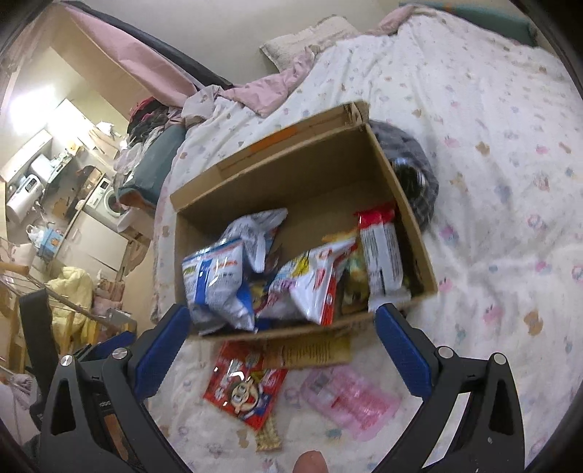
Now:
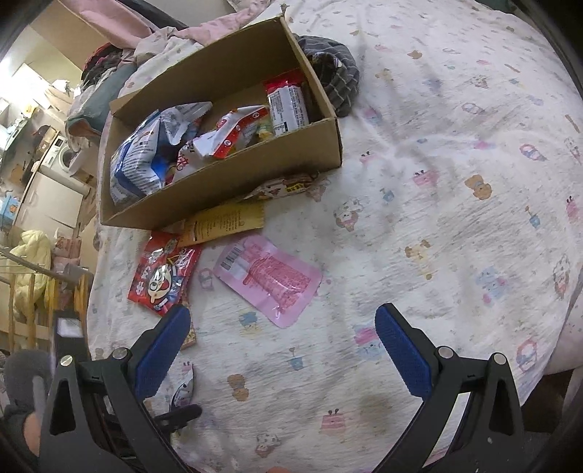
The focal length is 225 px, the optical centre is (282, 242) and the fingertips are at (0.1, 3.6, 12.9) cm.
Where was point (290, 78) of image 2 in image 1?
[384, 212]
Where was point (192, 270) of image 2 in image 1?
[278, 388]
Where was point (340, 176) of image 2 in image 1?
[422, 310]
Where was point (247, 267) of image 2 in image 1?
[335, 394]
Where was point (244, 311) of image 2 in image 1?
[330, 428]
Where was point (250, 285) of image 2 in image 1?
[337, 409]
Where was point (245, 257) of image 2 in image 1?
[334, 386]
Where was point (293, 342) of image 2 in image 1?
[371, 452]
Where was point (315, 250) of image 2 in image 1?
[395, 381]
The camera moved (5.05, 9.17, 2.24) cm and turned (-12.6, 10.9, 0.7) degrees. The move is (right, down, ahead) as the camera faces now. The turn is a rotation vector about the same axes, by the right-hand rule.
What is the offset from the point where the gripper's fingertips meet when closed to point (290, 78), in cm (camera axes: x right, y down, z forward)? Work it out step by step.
In image 1: (384, 212)
Lens distortion: too large to triangulate
Depth ≈ 18.3 cm
Right of the camera ≈ 0.9 cm
Down from the camera ≈ -16.6 cm
From the fingertips = (right, down, depth) − fingertips = (0.9, -16.6, 18.3) − (0.1, 3.6, 12.9) = (0.8, -20.2, 5.4) cm
Would the fingertips close on that exact spot? no
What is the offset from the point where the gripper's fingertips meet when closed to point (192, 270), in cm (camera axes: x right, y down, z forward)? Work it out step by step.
In image 1: (278, 388)
Lens distortion: too large to triangulate
Depth ≈ 23.9 cm
Right of the camera ≈ -10.2 cm
Down from the camera ≈ 3.2 cm
From the fingertips = (right, down, depth) − fingertips = (-10.2, 3.2, 23.9) − (0.1, 3.6, 12.9) = (-10.3, -0.4, 11.0) cm
Would the fingertips close on that exact spot? no
